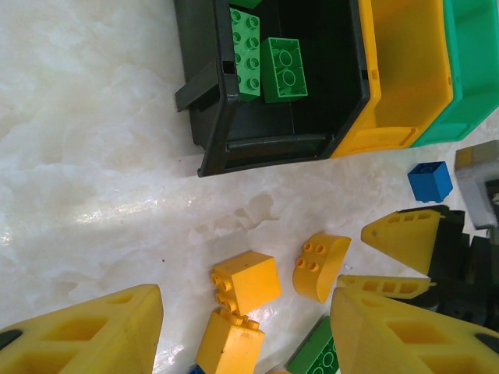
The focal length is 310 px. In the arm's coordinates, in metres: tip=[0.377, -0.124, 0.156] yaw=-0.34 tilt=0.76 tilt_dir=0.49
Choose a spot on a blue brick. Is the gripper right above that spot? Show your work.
Blue brick: pixel (430, 181)
Where the gripper would land: (136, 250)
Gap right in the image: about 0.330 m
Gap up in the image: about 0.067 m
Image right, in the arm's axes = (cos(yaw), sin(yaw)) = (cos(-0.34), sin(-0.34)) = (0.943, -0.333)
Image up, in the arm's axes = (-sin(yaw), cos(yaw)) = (0.333, 0.943)
Move = gap right * image right + gap up * image up = 0.330 * (0.943, -0.333) + 0.067 * (0.333, 0.943) = (0.334, -0.047) m
New position = tip + move = (0.377, -0.124) + (0.334, -0.047) = (0.711, -0.171) m
Length of the move = sqrt(0.334^2 + (-0.047)^2) = 0.337 m
Lined up (within 0.02 m)? 0.337 >= 0.02, so no
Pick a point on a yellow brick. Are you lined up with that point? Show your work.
Yellow brick: pixel (245, 280)
Where the gripper would land: (136, 250)
Gap right in the image: about 0.069 m
Gap up in the image: about -0.021 m
Image right, in the arm's axes = (cos(yaw), sin(yaw)) = (cos(-0.34), sin(-0.34)) = (0.943, -0.333)
Image up, in the arm's axes = (-sin(yaw), cos(yaw)) = (0.333, 0.943)
Move = gap right * image right + gap up * image up = 0.069 * (0.943, -0.333) + (-0.021) * (0.333, 0.943) = (0.058, -0.043) m
New position = tip + move = (0.377, -0.124) + (0.058, -0.043) = (0.435, -0.167) m
Length of the move = sqrt(0.058^2 + (-0.043)^2) = 0.072 m
Lined up (within 0.02 m)? 0.072 >= 0.02, so no
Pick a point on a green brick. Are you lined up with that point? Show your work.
Green brick: pixel (283, 75)
Where the gripper would land: (136, 250)
Gap right in the image: about 0.103 m
Gap up in the image: about 0.138 m
Image right, in the arm's axes = (cos(yaw), sin(yaw)) = (cos(-0.34), sin(-0.34)) = (0.943, -0.333)
Image up, in the arm's axes = (-sin(yaw), cos(yaw)) = (0.333, 0.943)
Move = gap right * image right + gap up * image up = 0.103 * (0.943, -0.333) + 0.138 * (0.333, 0.943) = (0.143, 0.096) m
New position = tip + move = (0.377, -0.124) + (0.143, 0.096) = (0.520, -0.028) m
Length of the move = sqrt(0.143^2 + 0.096^2) = 0.172 m
Lined up (within 0.02 m)? 0.172 >= 0.02, so no
